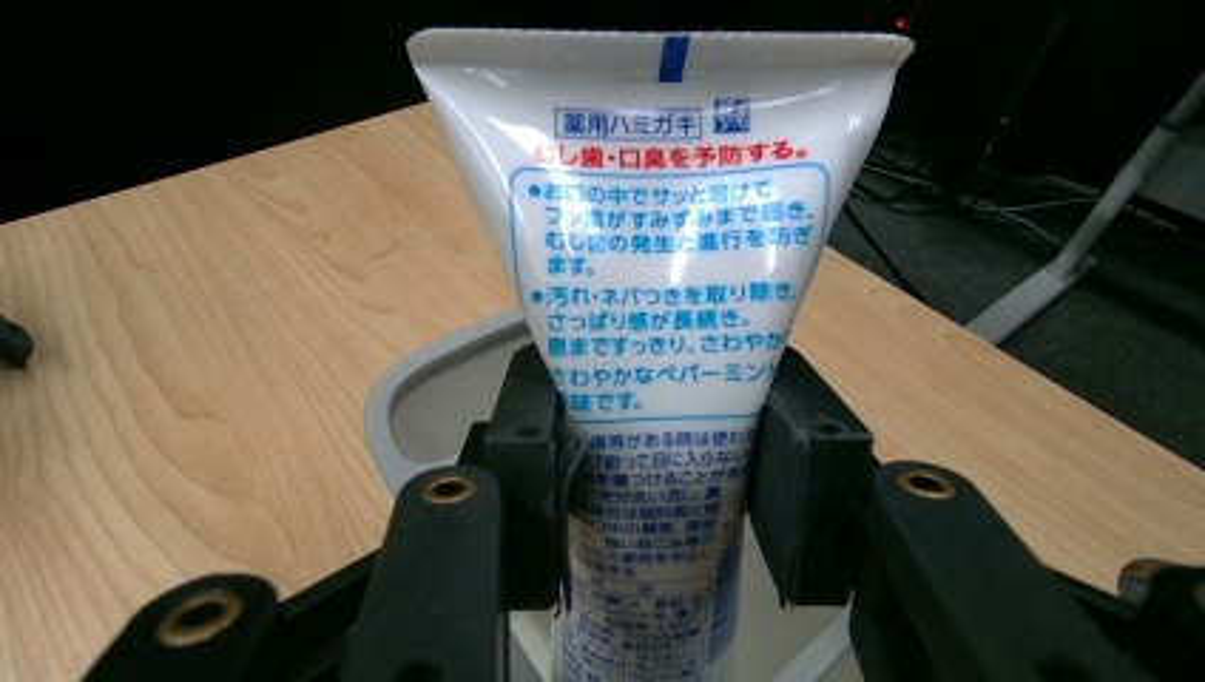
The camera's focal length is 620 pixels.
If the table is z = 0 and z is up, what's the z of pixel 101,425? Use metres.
0.000 m
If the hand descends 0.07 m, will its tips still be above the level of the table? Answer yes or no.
yes
